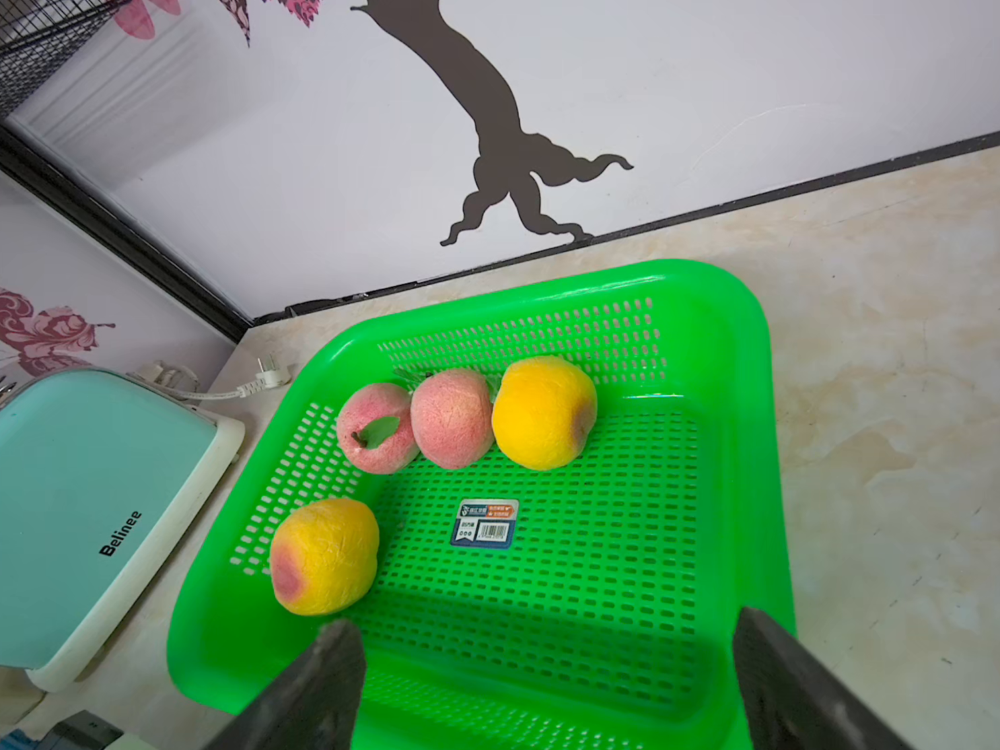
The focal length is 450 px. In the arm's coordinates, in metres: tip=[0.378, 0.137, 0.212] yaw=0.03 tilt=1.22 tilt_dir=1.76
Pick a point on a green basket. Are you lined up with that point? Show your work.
Green basket: pixel (550, 682)
Going straight down, the gripper lands at: (708, 742)
Offset right in the picture ≈ -0.085 m
Offset up in the picture ≈ 0.030 m
Picture right, in the arm's axes = (cos(yaw), sin(yaw)) = (cos(0.03), sin(0.03)) = (1.000, 0.030)
Picture up, in the arm's axes = (-sin(yaw), cos(yaw)) = (-0.030, 1.000)
Move = offset right * picture right + offset up * picture up = -0.085 * (1.000, 0.030) + 0.030 * (-0.030, 1.000) = (-0.086, 0.027) m
Target = tip + move = (0.378, 0.137) + (-0.086, 0.027) = (0.292, 0.164) m
Distance to move = sqrt((-0.086)^2 + 0.027^2) = 0.090 m
Lined up (within 0.02 m)? 0.090 >= 0.02, so no
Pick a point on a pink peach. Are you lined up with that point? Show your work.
Pink peach: pixel (451, 399)
Going straight down, the gripper lands at: (708, 742)
Offset right in the picture ≈ -0.132 m
Offset up in the picture ≈ 0.193 m
Picture right, in the arm's axes = (cos(yaw), sin(yaw)) = (cos(0.03), sin(0.03)) = (1.000, 0.030)
Picture up, in the arm's axes = (-sin(yaw), cos(yaw)) = (-0.030, 1.000)
Move = offset right * picture right + offset up * picture up = -0.132 * (1.000, 0.030) + 0.193 * (-0.030, 1.000) = (-0.138, 0.189) m
Target = tip + move = (0.378, 0.137) + (-0.138, 0.189) = (0.240, 0.326) m
Distance to move = sqrt((-0.138)^2 + 0.189^2) = 0.234 m
Lined up (within 0.02 m)? 0.234 >= 0.02, so no
